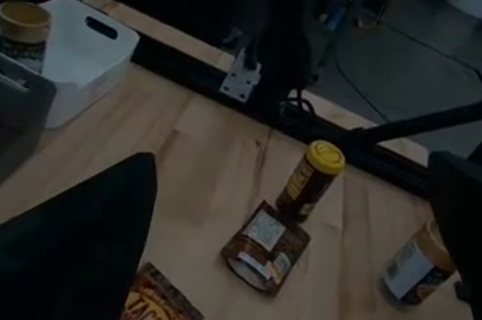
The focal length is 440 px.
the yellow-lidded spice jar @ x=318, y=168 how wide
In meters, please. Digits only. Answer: 0.046
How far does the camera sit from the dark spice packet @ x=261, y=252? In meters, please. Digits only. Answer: 0.509
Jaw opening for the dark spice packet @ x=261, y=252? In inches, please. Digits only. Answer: 2.9
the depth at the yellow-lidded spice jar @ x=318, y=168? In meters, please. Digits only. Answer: 0.539
